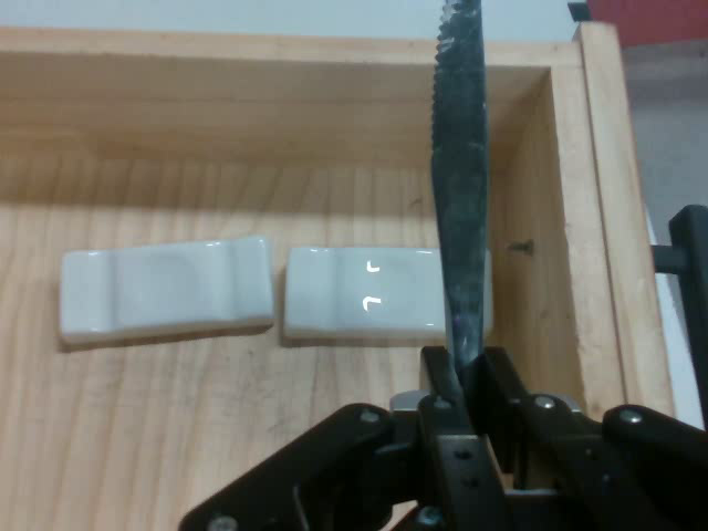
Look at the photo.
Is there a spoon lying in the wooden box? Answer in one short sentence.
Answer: No, there is no spoon in the box.
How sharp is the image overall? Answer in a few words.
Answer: Slightly soft and grainy.
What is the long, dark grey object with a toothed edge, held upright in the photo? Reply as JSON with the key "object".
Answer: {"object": "knife"}
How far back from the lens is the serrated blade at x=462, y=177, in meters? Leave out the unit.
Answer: 0.174
